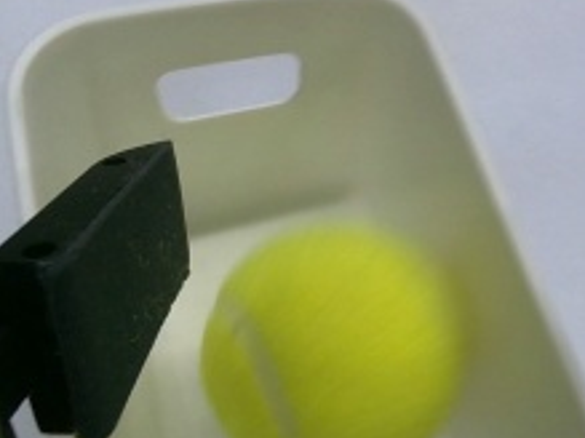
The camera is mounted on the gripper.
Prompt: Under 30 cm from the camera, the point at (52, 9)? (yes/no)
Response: yes

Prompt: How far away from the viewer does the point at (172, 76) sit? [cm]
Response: Somewhere near 24 cm.

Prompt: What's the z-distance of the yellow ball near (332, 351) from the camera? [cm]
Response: Approximately 14 cm.

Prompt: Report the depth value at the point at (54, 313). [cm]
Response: About 7 cm.

